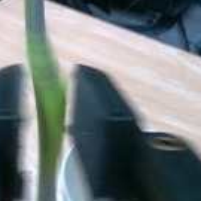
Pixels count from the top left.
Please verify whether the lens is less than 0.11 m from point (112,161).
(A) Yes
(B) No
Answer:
A
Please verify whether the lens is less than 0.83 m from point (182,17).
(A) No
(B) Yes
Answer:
A
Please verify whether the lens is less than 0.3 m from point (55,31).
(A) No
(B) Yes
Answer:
A
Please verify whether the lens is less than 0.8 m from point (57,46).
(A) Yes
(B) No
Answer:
A
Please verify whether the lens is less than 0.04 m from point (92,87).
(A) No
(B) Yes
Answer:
A
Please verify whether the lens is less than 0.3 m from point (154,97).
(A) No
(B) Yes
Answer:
A
